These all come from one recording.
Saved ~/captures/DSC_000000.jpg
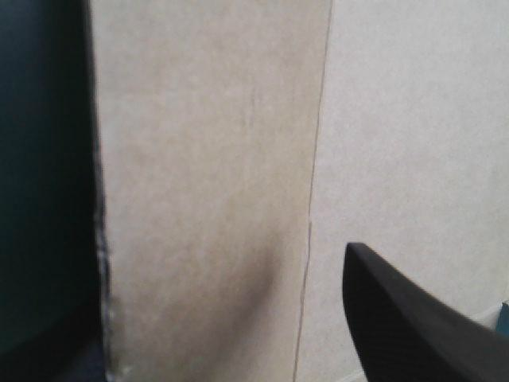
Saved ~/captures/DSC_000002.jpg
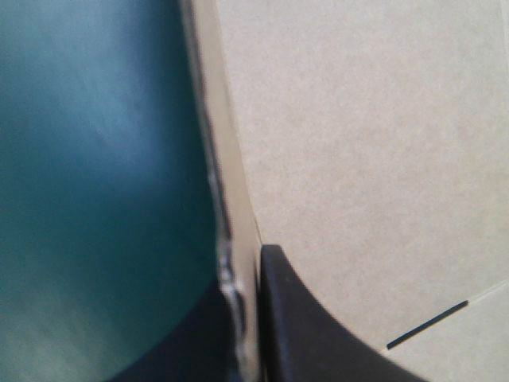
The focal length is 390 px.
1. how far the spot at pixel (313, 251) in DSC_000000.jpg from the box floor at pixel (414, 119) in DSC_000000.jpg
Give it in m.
roughly 0.073 m
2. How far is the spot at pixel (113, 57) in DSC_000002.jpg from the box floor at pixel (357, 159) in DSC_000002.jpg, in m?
Somewhere around 0.137 m.
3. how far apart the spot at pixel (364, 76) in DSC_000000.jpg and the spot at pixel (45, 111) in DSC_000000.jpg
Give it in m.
approx 0.112 m
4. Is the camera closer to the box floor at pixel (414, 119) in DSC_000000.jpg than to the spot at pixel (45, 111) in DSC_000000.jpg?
no
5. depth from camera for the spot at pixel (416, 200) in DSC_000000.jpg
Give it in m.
Maybe 0.192 m.
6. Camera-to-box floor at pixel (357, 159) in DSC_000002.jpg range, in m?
It's 0.221 m away.
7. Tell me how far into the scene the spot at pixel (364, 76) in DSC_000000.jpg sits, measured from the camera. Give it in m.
That's 0.153 m.
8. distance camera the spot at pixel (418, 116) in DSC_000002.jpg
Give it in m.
Somewhere near 0.231 m.
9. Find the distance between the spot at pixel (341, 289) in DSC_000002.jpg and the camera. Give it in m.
The spot at pixel (341, 289) in DSC_000002.jpg sits about 0.217 m away.
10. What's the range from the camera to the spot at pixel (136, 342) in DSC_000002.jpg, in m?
Estimated at 0.193 m.
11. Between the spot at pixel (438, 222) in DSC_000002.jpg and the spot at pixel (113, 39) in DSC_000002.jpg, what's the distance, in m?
Around 0.202 m, point to point.
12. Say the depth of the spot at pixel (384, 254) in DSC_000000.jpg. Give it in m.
Looks like 0.191 m.
